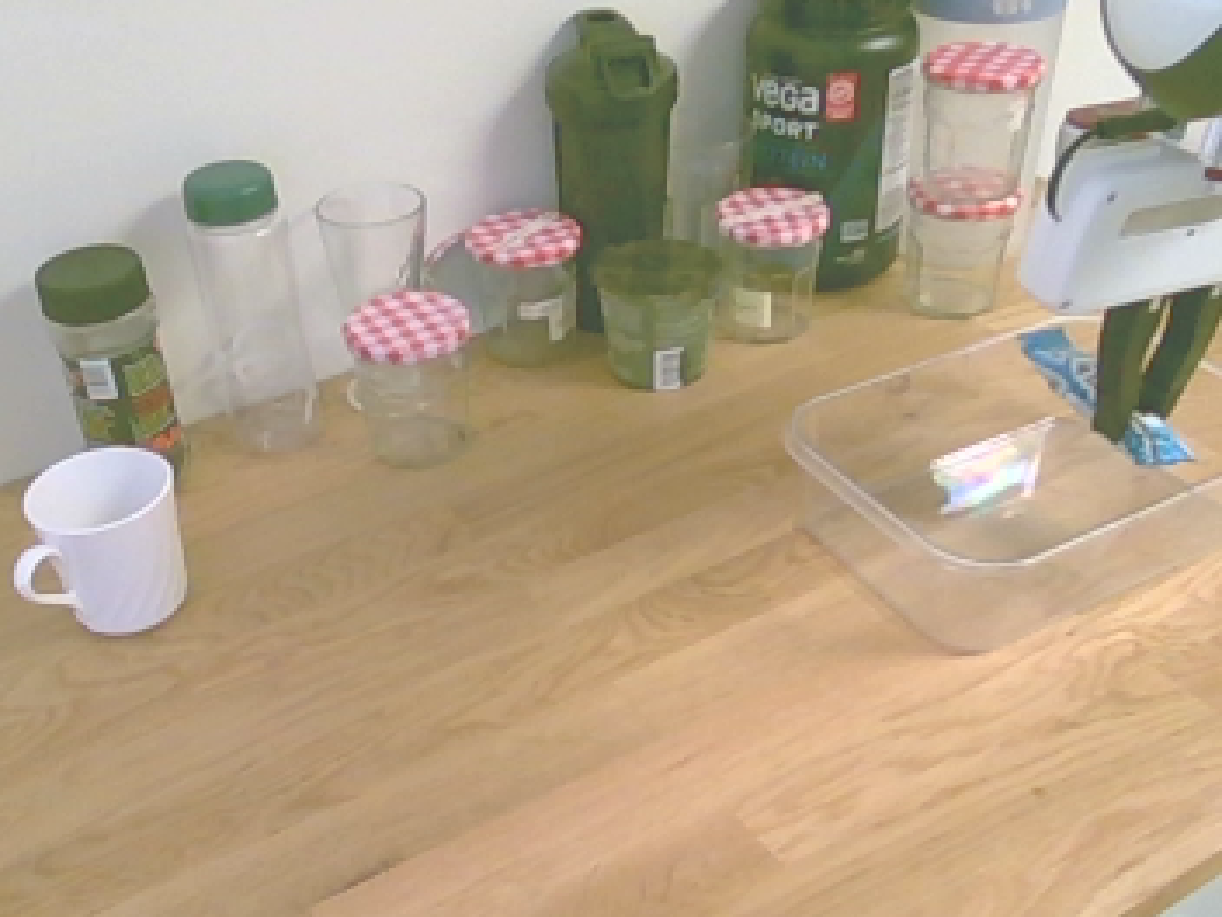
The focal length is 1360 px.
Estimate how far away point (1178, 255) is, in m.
0.684
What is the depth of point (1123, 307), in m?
0.717
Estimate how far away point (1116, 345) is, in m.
0.736
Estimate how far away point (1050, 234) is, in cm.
66.4
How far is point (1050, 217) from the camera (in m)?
0.663
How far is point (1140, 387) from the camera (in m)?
0.742
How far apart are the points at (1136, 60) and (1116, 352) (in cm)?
23.4
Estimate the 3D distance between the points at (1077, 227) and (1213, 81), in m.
0.136
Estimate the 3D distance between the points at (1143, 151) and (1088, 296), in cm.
7.2
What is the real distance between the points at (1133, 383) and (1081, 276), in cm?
10.4
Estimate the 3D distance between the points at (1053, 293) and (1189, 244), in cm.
8.0
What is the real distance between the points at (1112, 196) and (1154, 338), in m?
0.114
